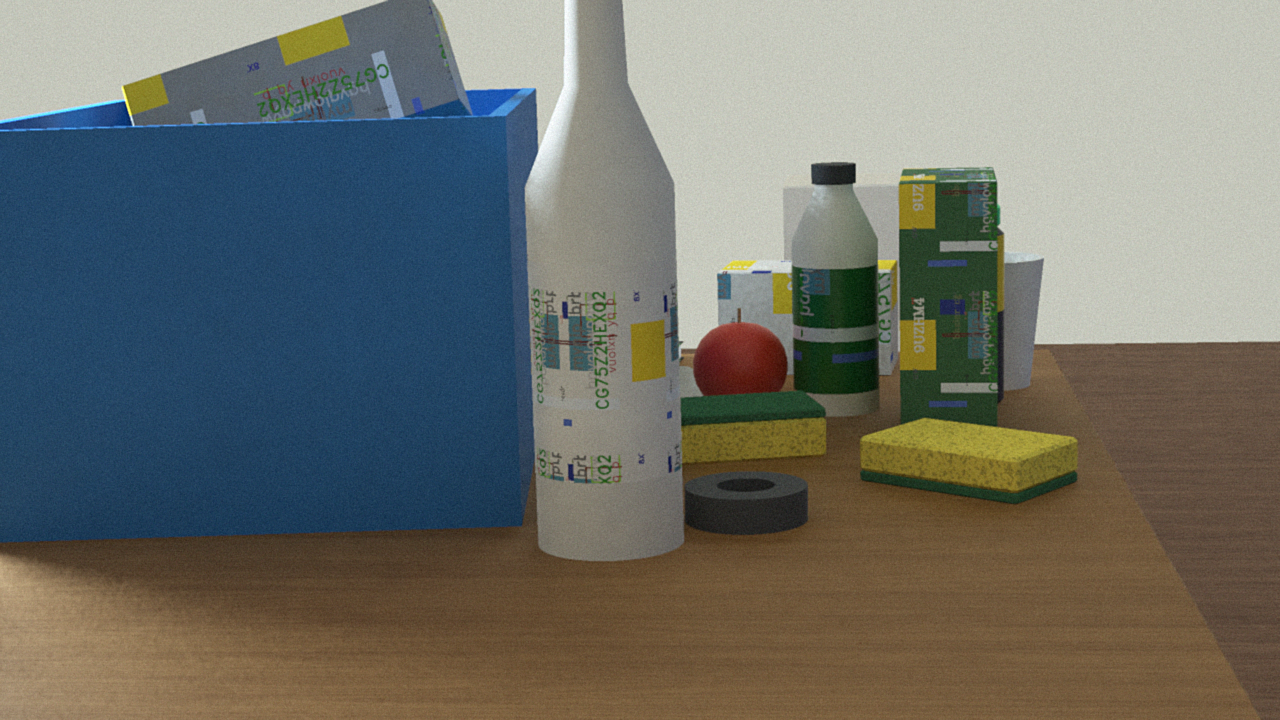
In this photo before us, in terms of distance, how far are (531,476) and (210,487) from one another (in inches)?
8.21

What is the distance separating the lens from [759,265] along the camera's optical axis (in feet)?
5.126

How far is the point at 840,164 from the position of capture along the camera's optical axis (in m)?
1.366

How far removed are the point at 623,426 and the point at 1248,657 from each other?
2.245 meters

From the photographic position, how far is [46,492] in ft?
3.591

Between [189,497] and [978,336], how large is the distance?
18.89 inches

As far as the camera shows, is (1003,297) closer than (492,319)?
No

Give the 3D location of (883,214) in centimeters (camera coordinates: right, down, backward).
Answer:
(45.5, -27.2, -381.6)

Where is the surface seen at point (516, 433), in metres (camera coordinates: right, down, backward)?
(-0.066, 0.039, -1.092)

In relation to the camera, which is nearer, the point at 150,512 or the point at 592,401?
the point at 592,401

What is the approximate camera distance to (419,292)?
3.538 feet

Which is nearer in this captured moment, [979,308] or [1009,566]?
[1009,566]

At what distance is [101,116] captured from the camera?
137.8 cm

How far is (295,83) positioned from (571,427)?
374 mm

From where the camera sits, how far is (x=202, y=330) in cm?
108.1

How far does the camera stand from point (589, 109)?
100.7 cm

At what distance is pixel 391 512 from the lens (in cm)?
109.8
